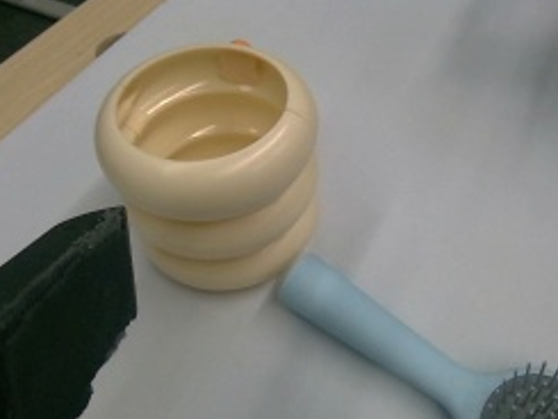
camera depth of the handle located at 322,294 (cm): 24.5
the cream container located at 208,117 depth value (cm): 27.9
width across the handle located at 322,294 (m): 0.022
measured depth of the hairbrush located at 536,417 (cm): 21.5
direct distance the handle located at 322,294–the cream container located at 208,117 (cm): 11.8
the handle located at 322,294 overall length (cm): 9.9
